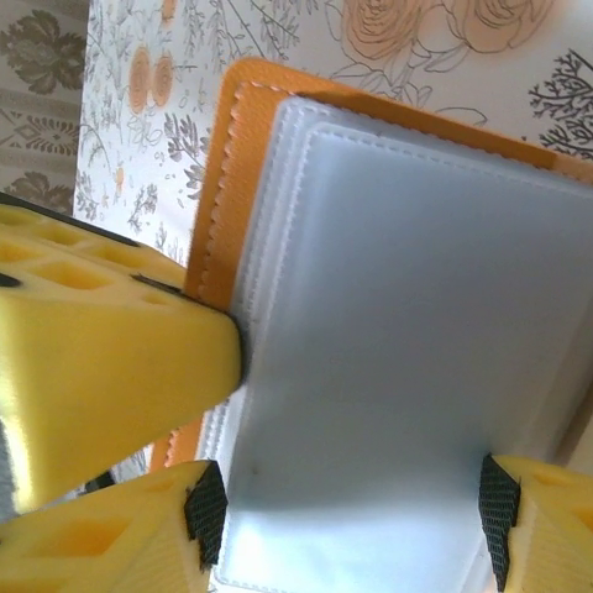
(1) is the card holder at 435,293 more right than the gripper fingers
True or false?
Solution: True.
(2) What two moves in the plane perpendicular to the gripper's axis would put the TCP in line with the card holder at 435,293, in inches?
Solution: Right by 0.5 in and up by 1.5 in.
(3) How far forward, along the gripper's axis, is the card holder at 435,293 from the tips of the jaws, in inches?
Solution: 0.2 in.
